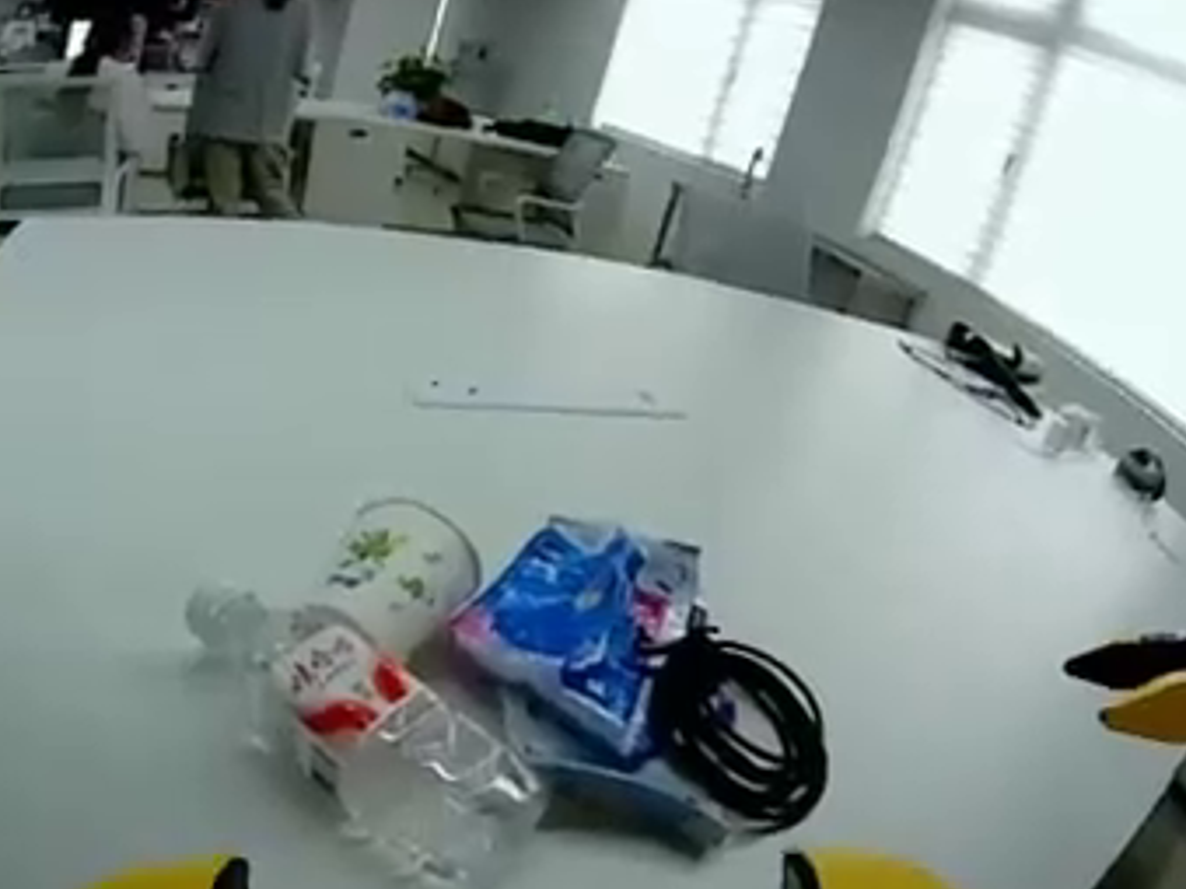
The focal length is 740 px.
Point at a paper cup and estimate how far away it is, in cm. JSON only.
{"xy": [404, 572], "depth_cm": 33.3}
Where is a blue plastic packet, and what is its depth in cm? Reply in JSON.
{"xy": [589, 596], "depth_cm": 39.6}
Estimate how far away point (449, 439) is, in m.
0.565
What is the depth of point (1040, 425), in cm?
136.4
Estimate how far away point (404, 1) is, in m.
4.814
